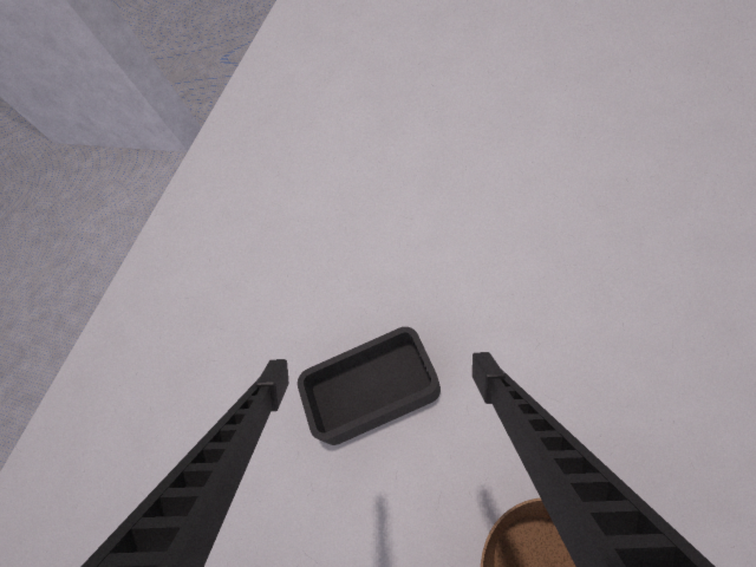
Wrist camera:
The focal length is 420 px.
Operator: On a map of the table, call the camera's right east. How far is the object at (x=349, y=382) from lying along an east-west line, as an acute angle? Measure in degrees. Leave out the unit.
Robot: 21
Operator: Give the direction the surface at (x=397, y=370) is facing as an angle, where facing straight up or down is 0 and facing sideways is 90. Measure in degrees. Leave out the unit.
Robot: 0
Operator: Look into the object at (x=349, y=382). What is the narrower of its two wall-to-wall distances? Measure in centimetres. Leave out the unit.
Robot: 5
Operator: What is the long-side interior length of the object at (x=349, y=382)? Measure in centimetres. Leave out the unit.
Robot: 10
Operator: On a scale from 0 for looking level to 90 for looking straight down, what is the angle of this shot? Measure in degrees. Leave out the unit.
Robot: 60
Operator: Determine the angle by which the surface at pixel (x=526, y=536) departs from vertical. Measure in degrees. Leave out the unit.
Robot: 90
